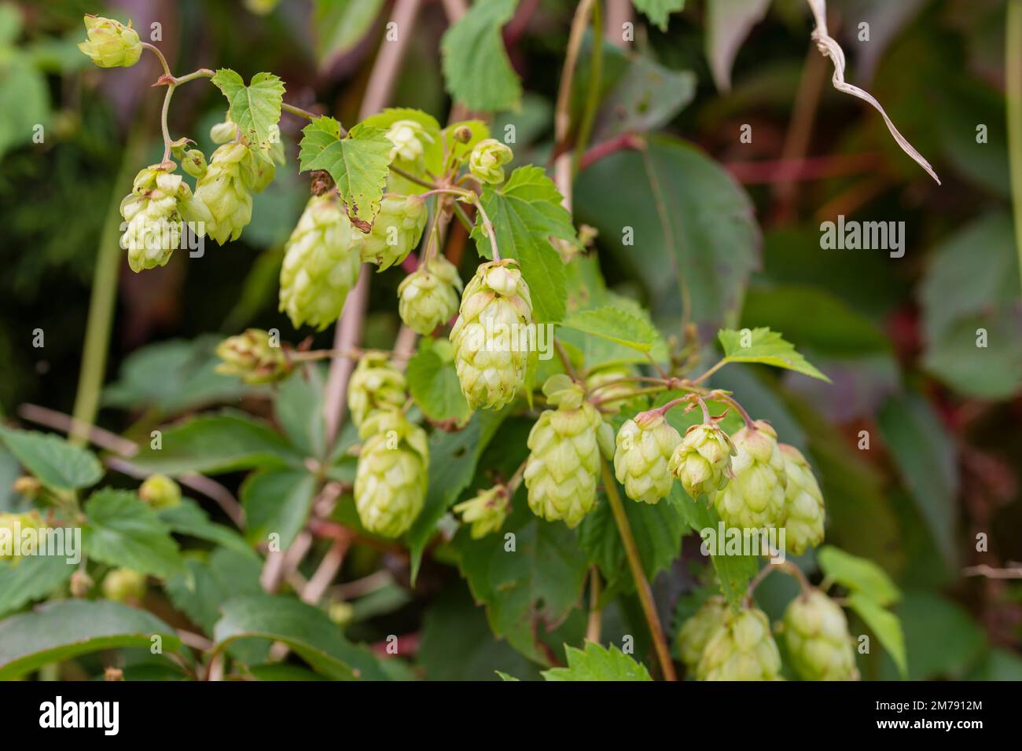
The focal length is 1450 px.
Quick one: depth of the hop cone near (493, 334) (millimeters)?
336 millimeters.
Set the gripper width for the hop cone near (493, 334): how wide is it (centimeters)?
1.7 centimeters.
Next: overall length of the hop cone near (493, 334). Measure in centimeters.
3.4 centimeters.
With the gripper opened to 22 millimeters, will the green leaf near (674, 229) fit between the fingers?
Nope.
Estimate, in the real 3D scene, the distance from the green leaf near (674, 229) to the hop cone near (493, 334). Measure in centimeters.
17.6 centimeters.
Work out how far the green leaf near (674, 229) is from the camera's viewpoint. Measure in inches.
19.6 inches.
